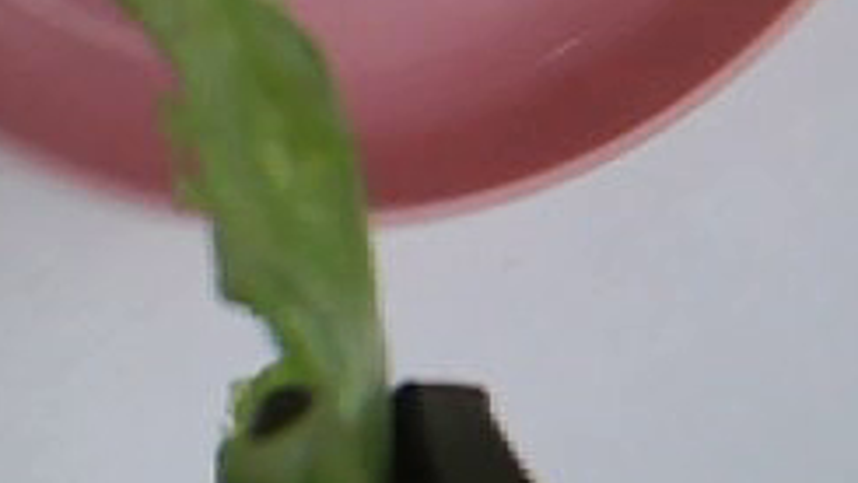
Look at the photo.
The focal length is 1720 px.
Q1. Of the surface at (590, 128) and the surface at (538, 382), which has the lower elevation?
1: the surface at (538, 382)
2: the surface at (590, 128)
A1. 1: the surface at (538, 382)

